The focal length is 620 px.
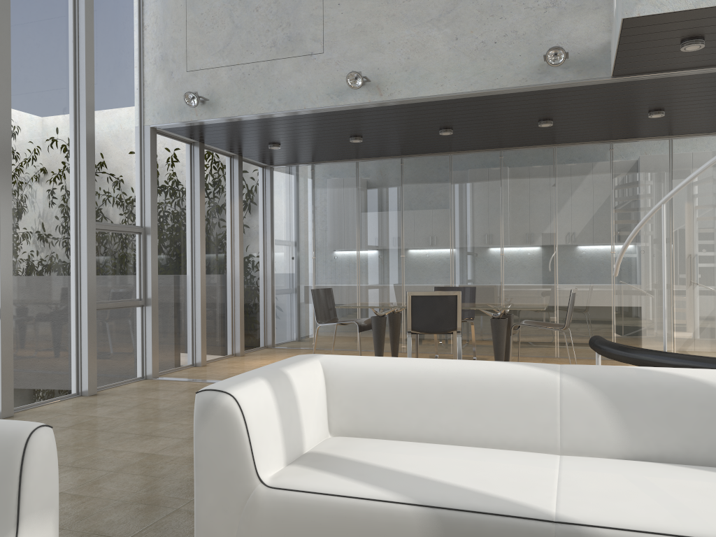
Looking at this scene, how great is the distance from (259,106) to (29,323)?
2887 mm

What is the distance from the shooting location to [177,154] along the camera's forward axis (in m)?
7.23

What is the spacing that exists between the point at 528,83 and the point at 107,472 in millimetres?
4353

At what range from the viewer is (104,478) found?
11.2ft

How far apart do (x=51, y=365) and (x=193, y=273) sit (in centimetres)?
227

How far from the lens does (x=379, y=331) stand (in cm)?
682

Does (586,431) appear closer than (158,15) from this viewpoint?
Yes

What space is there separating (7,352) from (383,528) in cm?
404

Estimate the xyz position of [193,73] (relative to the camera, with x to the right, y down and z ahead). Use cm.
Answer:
(-170, -202, 641)

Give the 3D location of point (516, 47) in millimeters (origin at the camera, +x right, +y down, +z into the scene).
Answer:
(1361, -1895, 5327)

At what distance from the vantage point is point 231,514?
88.4 inches

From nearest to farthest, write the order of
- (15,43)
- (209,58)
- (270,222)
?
(15,43) < (209,58) < (270,222)

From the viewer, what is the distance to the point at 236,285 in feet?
27.3

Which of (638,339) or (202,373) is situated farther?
(638,339)

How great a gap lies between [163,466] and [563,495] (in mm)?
2428

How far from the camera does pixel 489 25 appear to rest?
541 cm

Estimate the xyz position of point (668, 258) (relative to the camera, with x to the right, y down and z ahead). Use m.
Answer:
(3.73, -0.12, 7.44)

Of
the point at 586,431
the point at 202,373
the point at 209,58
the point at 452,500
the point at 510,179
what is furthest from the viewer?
the point at 510,179

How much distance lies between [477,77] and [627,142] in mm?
3086

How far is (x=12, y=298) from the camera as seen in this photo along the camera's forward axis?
4959 millimetres

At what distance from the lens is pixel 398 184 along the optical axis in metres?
8.51

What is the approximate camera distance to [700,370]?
2.50m

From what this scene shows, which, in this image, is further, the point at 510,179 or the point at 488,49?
the point at 510,179
